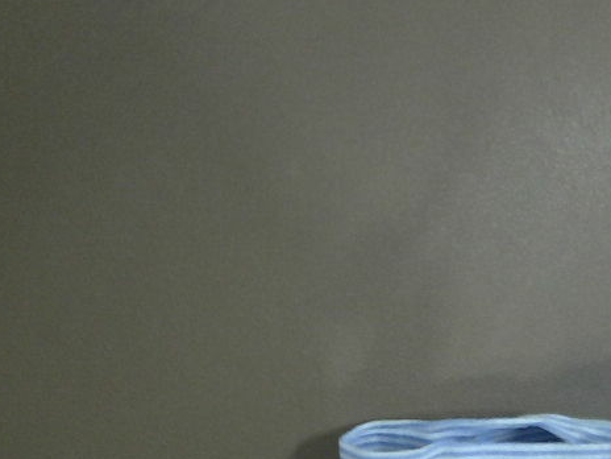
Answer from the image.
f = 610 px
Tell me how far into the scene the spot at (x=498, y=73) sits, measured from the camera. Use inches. 6.7 in
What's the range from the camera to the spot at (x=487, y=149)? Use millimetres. 169 mm
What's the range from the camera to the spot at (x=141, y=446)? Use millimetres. 143 mm
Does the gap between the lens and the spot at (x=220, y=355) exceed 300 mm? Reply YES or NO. NO
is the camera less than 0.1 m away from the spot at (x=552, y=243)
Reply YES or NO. NO
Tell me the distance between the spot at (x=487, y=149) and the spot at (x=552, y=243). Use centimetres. 3.4 cm
